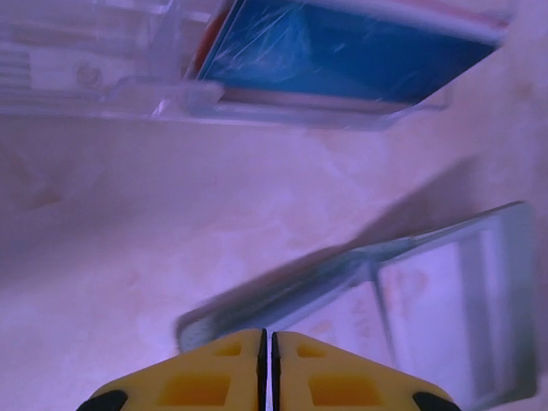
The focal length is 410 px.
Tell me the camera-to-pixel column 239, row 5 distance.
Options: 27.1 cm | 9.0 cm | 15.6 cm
9.0 cm
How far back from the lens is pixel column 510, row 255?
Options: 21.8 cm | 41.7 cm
21.8 cm
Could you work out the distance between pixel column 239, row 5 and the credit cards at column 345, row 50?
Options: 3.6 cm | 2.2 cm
3.6 cm
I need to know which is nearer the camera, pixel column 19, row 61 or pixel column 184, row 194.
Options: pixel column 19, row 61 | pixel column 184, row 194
pixel column 19, row 61
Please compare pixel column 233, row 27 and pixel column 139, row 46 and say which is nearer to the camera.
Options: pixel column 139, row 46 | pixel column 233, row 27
pixel column 233, row 27
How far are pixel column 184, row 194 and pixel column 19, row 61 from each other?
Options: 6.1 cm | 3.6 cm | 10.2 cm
6.1 cm
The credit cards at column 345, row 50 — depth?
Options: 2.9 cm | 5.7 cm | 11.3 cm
11.3 cm
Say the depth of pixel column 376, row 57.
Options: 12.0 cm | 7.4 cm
12.0 cm
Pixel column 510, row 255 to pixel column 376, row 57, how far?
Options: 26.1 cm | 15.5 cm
15.5 cm
